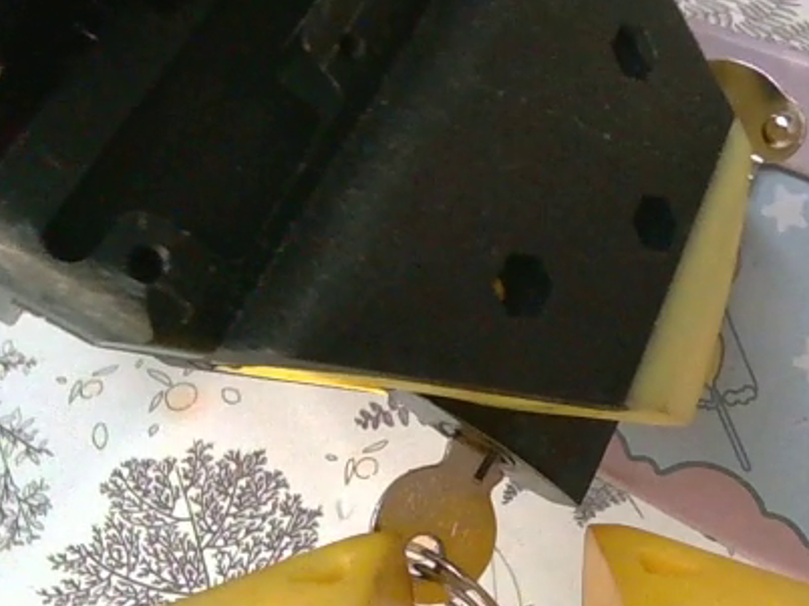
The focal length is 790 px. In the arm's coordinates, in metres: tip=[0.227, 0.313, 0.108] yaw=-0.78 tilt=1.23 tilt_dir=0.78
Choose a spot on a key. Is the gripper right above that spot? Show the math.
Key: at (439, 500)
Where the gripper would land: (492, 566)
Error right in the image ≈ -0.006 m
Error up in the image ≈ 0.007 m
Image right, in the arm's axes = (cos(yaw), sin(yaw)) = (cos(-0.78), sin(-0.78)) = (0.711, -0.703)
Image up, in the arm's axes = (-sin(yaw), cos(yaw)) = (0.703, 0.711)
Move = error right × image right + error up × image up = -0.006 × (0.711, -0.703) + 0.007 × (0.703, 0.711) = (0.001, 0.009) m
Goal = tip + move = (0.227, 0.313) + (0.001, 0.009) = (0.228, 0.322) m
Distance to move = √(0.001² + 0.009²) = 0.009 m
Lined up (within 0.02 m)? 0.009 < 0.02, so yes
